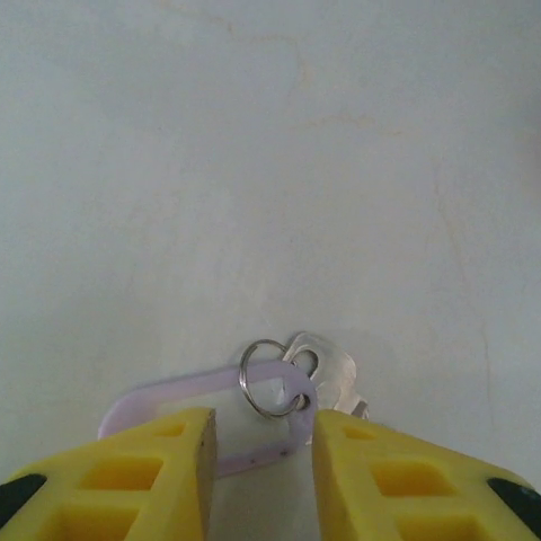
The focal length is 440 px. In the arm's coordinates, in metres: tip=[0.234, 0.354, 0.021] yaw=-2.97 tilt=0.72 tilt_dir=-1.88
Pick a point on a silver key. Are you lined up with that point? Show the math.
Silver key: pixel (334, 366)
Going straight down, the gripper lands at: (250, 421)
Error right in the image: about 0.022 m
Error up in the image: about 0.012 m
Image right, in the arm's axes = (cos(yaw), sin(yaw)) = (cos(-2.97), sin(-2.97)) = (-0.985, -0.171)
Image up, in the arm's axes = (-sin(yaw), cos(yaw)) = (0.171, -0.985)
Move = error right * image right + error up * image up = 0.022 * (-0.985, -0.171) + 0.012 * (0.171, -0.985) = (-0.020, -0.016) m
Goal = tip + move = (0.234, 0.354) + (-0.020, -0.016) = (0.214, 0.338) m
Distance to move = sqrt((-0.020)^2 + (-0.016)^2) = 0.026 m
Lined up (within 0.02 m)? 0.026 >= 0.02, so no
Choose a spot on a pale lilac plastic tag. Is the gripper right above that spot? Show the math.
Pale lilac plastic tag: pixel (170, 395)
Going straight down, the gripper lands at: (250, 421)
Error right in the image: about -0.018 m
Error up in the image: about 0.006 m
Image right, in the arm's axes = (cos(yaw), sin(yaw)) = (cos(-2.97), sin(-2.97)) = (-0.985, -0.171)
Image up, in the arm's axes = (-sin(yaw), cos(yaw)) = (0.171, -0.985)
Move = error right * image right + error up * image up = -0.018 * (-0.985, -0.171) + 0.006 * (0.171, -0.985) = (0.019, -0.003) m
Goal = tip + move = (0.234, 0.354) + (0.019, -0.003) = (0.253, 0.351) m
Distance to move = sqrt(0.019^2 + (-0.003)^2) = 0.019 m
Lined up (within 0.02 m)? 0.019 < 0.02, so yes
